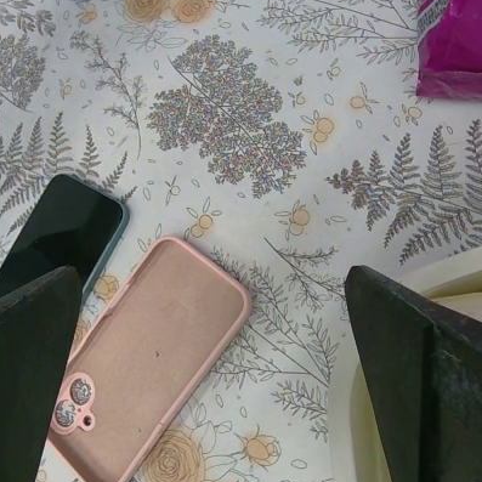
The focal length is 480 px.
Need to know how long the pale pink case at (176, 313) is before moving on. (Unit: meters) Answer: 0.151 m
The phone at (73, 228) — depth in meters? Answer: 0.328 m
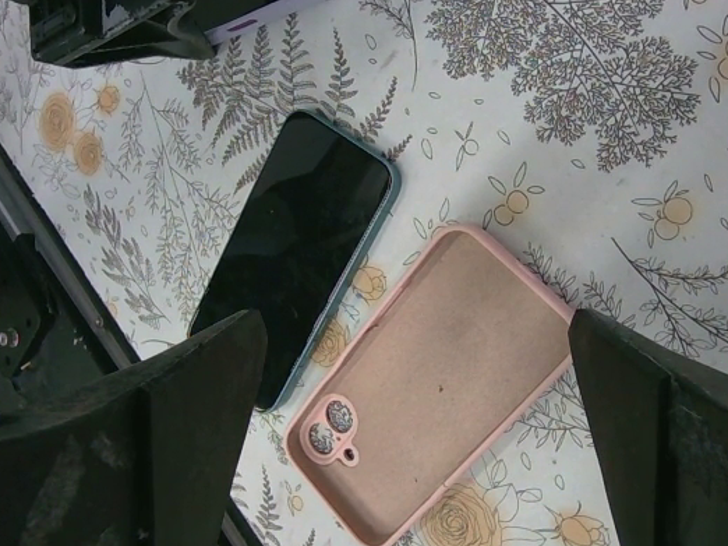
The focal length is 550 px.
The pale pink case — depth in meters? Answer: 0.236 m
